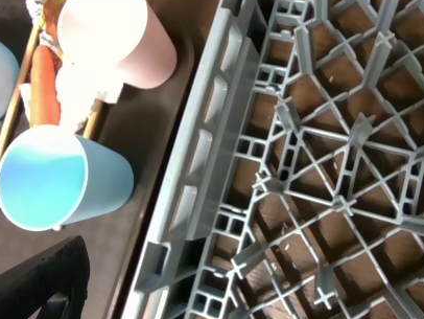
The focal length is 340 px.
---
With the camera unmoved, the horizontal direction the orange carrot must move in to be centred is right.
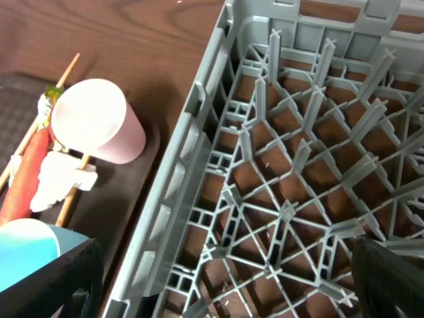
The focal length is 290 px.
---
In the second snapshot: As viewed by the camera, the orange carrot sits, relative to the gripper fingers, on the left.
